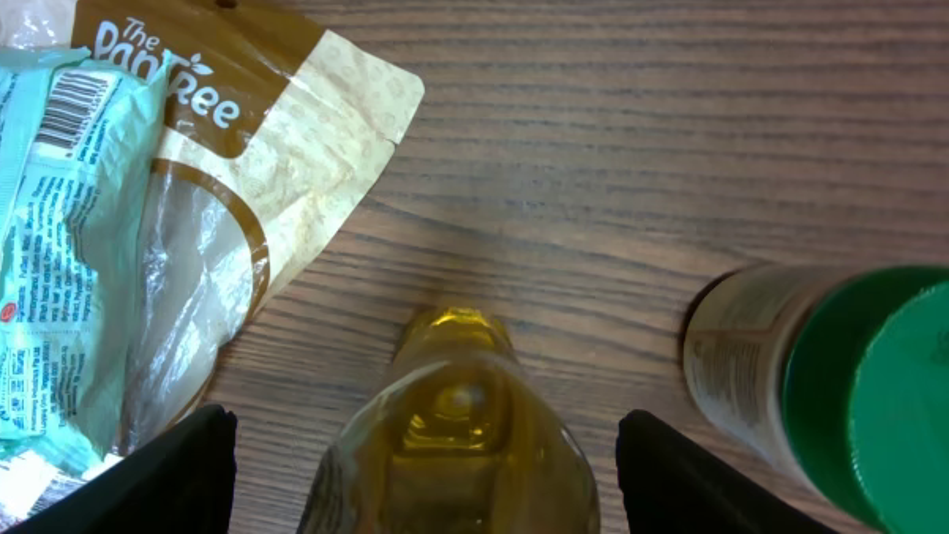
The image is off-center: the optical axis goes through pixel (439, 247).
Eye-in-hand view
Assuming camera axes x right, y down, z forward, what's the position vector of the crinkled teal plastic packet with respect to the gripper fingertips, in cm?
(-11.0, -7.2, 4.8)
What is the position of the green lid expressed in the camera frame? Axes: x right, y down, z forward. Answer in cm.
(9.1, 2.8, 10.8)
Give the coordinates of the little barcode relative to where the fingertips meet when the gripper is closed, in cm, camera axes x right, y down, z forward.
(-10.3, -8.0, 5.1)
